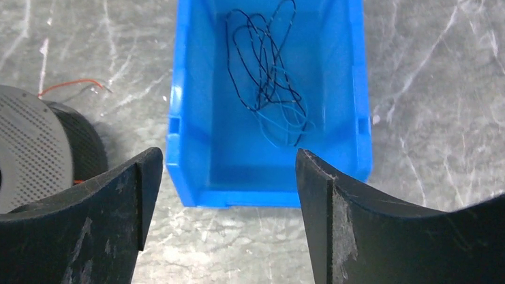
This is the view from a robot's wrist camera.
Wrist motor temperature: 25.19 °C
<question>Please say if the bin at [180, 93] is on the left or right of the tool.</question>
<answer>To line up with the bin at [180, 93], the gripper must shift left.</answer>
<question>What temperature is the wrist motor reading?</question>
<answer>25.19 °C</answer>
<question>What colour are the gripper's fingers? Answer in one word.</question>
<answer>Black</answer>
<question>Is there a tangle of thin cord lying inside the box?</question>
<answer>Yes, a tangle of thin cord is lying inside the box.</answer>
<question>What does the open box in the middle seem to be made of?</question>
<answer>It seems to be made of plastic.</answer>
